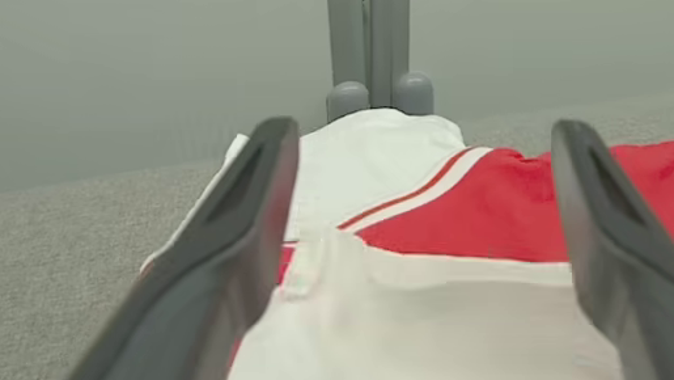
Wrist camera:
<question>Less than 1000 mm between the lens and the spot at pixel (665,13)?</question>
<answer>yes</answer>
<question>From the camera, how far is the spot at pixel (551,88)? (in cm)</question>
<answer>Depth: 67.5 cm.</answer>
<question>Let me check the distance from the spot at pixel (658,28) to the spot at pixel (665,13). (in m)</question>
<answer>Around 0.018 m, point to point.</answer>
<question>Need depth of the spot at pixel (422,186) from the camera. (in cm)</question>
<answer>I'd say 28.7 cm.</answer>
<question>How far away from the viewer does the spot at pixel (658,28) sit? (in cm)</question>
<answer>About 65.6 cm from the camera.</answer>
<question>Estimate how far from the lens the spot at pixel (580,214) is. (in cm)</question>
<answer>Approximately 8.6 cm.</answer>
